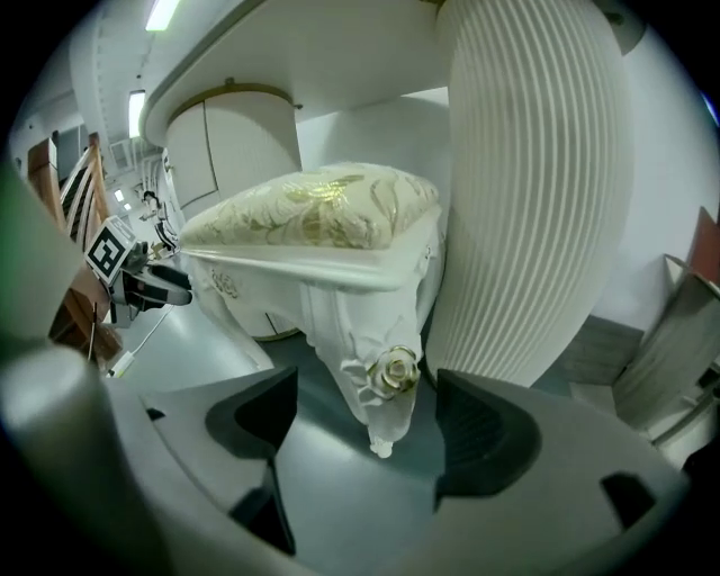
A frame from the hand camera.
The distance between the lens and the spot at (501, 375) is 220 millimetres.
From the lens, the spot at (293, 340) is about 538 millimetres away.
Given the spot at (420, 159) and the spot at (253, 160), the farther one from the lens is the spot at (420, 159).
